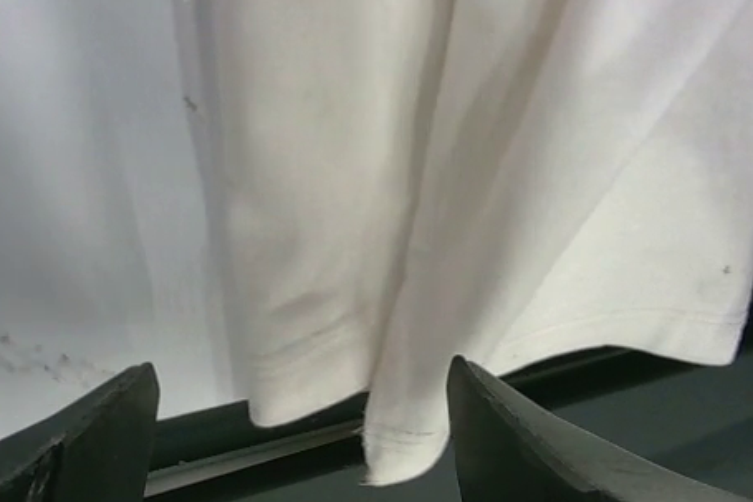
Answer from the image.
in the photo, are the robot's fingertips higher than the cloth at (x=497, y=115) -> No.
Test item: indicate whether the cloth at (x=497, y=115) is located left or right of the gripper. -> Right.
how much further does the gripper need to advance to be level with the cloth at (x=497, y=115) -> The cloth at (x=497, y=115) is 5.8 centimeters ahead.
